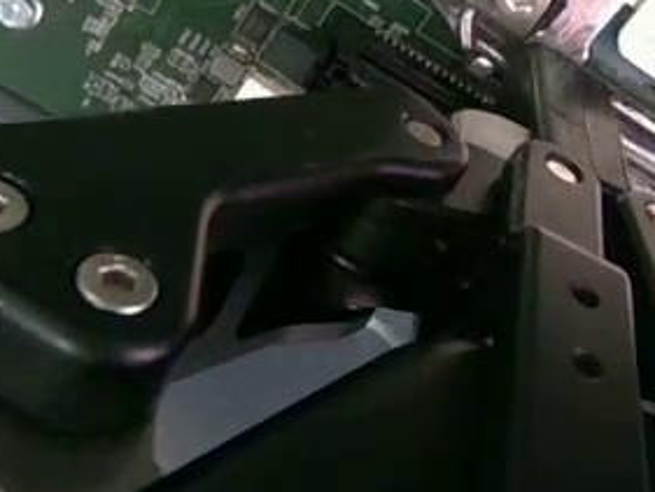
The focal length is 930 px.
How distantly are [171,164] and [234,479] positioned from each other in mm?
33

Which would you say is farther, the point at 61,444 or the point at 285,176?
the point at 285,176

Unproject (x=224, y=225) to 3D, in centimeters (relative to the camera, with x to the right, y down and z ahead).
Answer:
(-0.9, -0.2, 9.1)

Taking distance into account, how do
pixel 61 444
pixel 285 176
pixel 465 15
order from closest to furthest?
pixel 61 444
pixel 285 176
pixel 465 15

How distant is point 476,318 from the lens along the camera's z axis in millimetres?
98

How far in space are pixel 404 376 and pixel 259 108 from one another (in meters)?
0.036

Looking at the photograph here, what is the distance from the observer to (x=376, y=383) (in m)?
0.082

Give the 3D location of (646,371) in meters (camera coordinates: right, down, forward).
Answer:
(0.036, 0.014, 0.101)

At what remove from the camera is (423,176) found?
10.7 cm

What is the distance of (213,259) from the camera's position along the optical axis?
0.311ft

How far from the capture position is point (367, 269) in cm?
10.9

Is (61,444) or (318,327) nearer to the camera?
(61,444)

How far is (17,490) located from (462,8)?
10.2 centimetres

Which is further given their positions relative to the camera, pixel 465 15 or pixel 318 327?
pixel 465 15

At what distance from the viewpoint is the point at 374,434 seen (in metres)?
0.077

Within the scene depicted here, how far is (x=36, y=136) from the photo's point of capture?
3.40 inches

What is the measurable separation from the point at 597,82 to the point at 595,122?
0.014m

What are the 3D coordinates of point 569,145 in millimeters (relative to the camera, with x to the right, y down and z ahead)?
(35, -14, 128)

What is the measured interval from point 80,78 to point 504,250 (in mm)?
96

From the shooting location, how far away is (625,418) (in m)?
0.077

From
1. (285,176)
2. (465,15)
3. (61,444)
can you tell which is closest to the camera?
(61,444)

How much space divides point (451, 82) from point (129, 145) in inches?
3.18

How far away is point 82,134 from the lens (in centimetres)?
8.9
